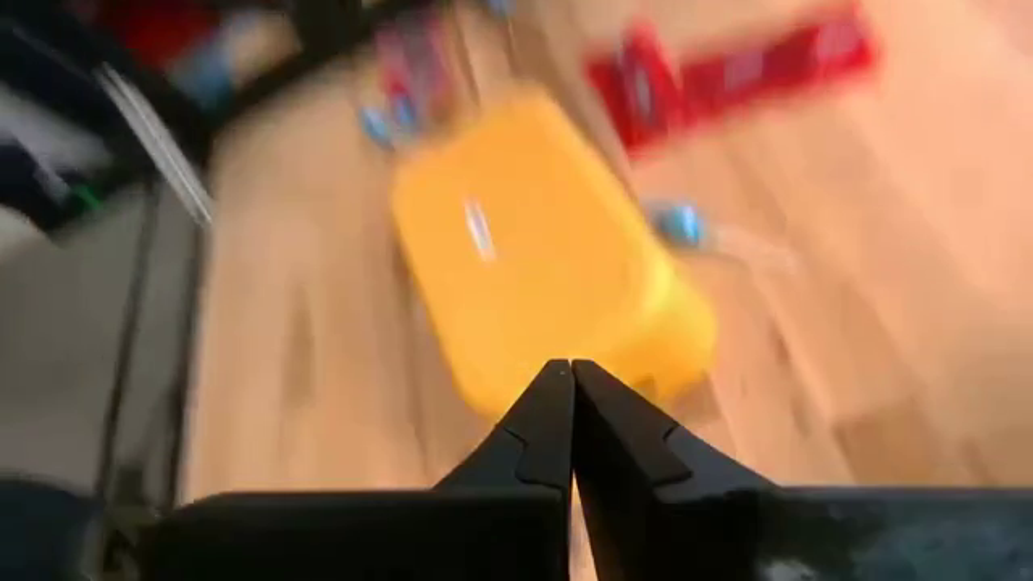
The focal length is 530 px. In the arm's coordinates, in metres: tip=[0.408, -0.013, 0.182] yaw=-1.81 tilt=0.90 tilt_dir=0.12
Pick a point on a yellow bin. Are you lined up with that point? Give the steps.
Yellow bin: pixel (533, 276)
Going straight down, the gripper lands at: (701, 482)
Error right in the image ≈ -0.051 m
Error up in the image ≈ 0.084 m
Image right, in the arm's axes = (cos(yaw), sin(yaw)) = (cos(-1.81), sin(-1.81)) = (-0.237, -0.972)
Image up, in the arm's axes = (-sin(yaw), cos(yaw)) = (0.972, -0.237)
Move = error right × image right + error up × image up = -0.051 × (-0.237, -0.972) + 0.084 × (0.972, -0.237) = (0.094, 0.030) m
Goal = tip + move = (0.408, -0.013) + (0.094, 0.030) = (0.502, 0.017) m
Length of the move = √(0.094² + 0.030²) = 0.099 m
Lined up (within 0.02 m)? 0.099 ≥ 0.02, so no
